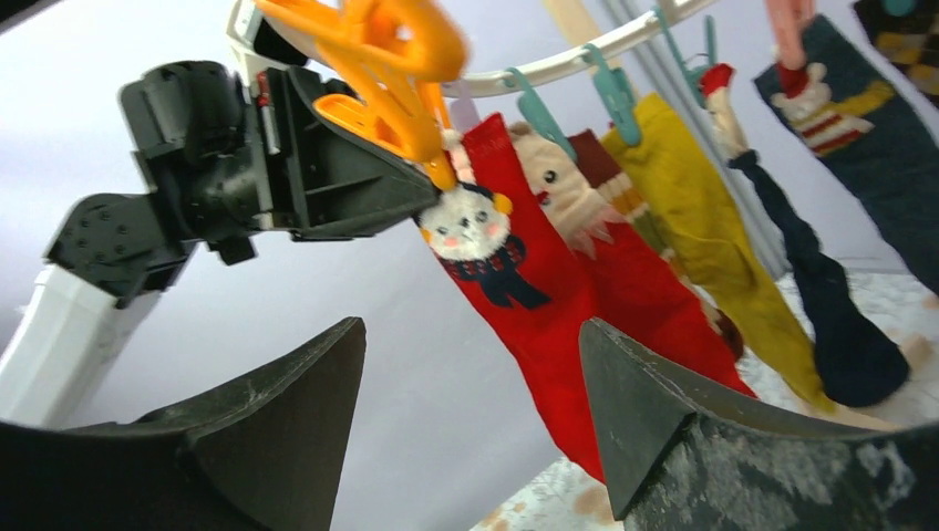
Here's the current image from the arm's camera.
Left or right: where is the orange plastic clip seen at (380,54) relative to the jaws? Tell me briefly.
It's left for the orange plastic clip seen at (380,54).
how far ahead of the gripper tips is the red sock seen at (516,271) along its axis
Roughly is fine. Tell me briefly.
Roughly 0.08 metres ahead of the tips.
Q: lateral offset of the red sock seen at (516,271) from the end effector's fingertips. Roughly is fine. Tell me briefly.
Approximately 0.02 metres right.
